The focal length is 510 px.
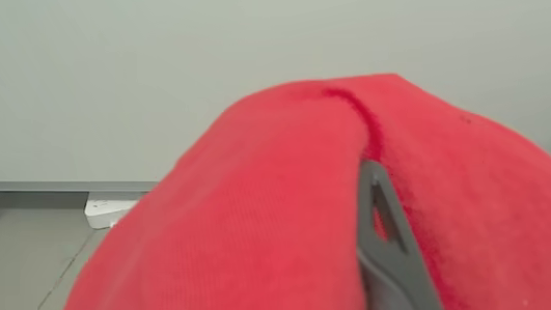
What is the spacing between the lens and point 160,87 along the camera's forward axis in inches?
27.45

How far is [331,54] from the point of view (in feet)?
2.02

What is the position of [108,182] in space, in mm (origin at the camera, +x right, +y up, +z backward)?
(-256, -43, -834)

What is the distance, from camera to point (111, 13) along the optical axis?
64.3 cm

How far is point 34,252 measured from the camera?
84.9cm

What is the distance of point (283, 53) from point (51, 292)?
0.48m

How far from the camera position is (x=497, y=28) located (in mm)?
552

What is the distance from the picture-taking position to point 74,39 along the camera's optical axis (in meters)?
0.68

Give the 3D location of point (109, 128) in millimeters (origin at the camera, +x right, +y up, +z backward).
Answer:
(-232, 38, -760)

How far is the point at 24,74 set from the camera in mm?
726

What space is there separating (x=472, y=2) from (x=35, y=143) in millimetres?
649

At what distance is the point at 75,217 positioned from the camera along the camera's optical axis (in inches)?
35.37

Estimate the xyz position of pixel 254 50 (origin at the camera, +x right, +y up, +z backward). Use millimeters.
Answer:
(-25, 129, -634)

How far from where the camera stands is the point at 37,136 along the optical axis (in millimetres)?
797
